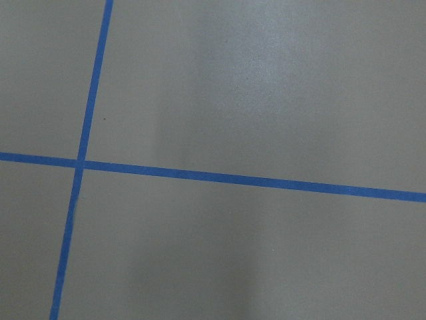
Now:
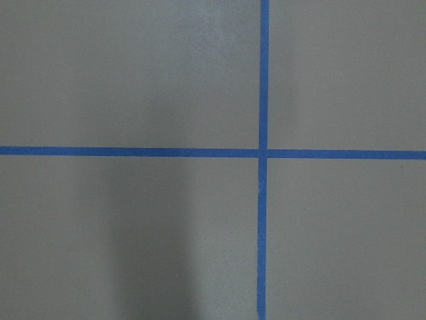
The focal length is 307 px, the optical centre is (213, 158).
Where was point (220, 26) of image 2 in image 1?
[390, 66]
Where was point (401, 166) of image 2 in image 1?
out of view
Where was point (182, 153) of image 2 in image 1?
[346, 191]
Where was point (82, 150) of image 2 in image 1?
[241, 178]
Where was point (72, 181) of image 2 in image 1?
[229, 210]
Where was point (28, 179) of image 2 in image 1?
[184, 203]
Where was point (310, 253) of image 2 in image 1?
out of view
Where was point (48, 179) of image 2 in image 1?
[205, 205]
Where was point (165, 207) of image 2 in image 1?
[326, 246]
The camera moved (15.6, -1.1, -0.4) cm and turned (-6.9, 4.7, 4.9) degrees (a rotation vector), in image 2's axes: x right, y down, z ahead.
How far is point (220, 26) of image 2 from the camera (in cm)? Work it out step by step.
In image 1: (390, 66)
Lens distortion: small
Corrected for the turn = (390, 66) rotated by (6.9, -4.7, -4.9) degrees = (355, 15)
Disparity in x = 355 - 220 = 135 px
Pixels from centre = 355 - 213 = 142 px
Depth = (focal length × move right - pixels from centre × move ahead) / disparity = (307 × 15.6 - 142 × (-0.4)) / 135 = (4789.2 - (-56.8)) / 135 = 4846 / 135 = 35.9 cm
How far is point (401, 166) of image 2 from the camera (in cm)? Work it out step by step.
In image 1: out of view, so can't triangulate
Depth by eye ≈ 35.8 cm
